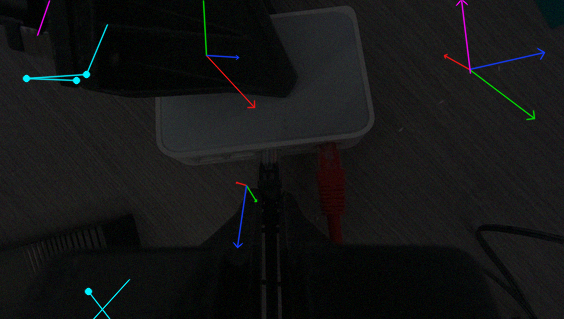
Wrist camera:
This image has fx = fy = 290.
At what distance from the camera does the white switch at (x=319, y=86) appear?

Approximately 13.5 cm

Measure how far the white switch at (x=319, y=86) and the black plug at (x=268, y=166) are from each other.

Approximately 4.4 cm

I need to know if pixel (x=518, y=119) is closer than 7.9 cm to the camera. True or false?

False

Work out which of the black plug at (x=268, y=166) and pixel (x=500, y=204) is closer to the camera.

The black plug at (x=268, y=166)

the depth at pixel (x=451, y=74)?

Approximately 16.1 cm

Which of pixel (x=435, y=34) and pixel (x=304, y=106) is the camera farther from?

Pixel (x=435, y=34)

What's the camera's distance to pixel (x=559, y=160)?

Approximately 15.8 cm

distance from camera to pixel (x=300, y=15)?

Approximately 14.1 cm

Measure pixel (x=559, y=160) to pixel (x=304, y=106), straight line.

Approximately 14.8 cm

